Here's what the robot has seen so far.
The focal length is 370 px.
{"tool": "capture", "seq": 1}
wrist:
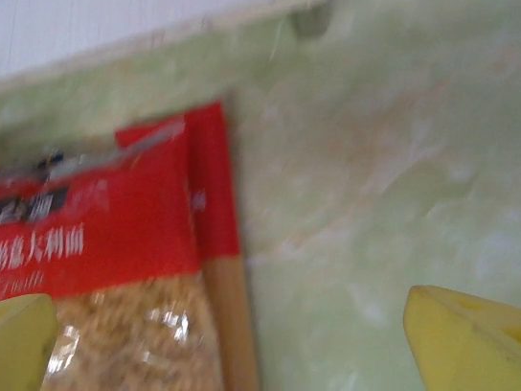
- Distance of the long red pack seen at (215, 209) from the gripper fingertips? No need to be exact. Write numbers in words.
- fourteen centimetres
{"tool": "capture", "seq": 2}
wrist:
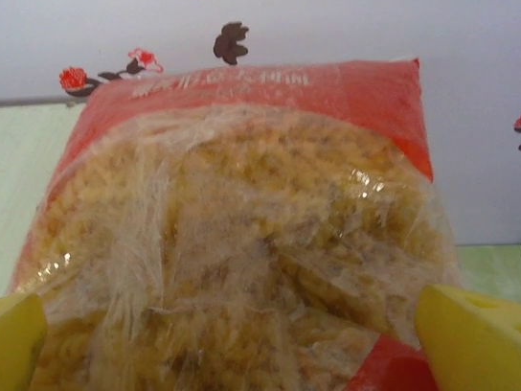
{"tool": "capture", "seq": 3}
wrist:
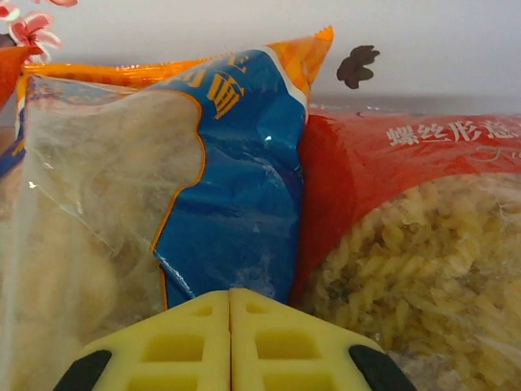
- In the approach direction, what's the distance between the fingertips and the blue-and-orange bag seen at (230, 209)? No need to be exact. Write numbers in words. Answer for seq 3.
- four centimetres
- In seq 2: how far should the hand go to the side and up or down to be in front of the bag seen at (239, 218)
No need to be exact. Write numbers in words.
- zero centimetres right / one centimetre up
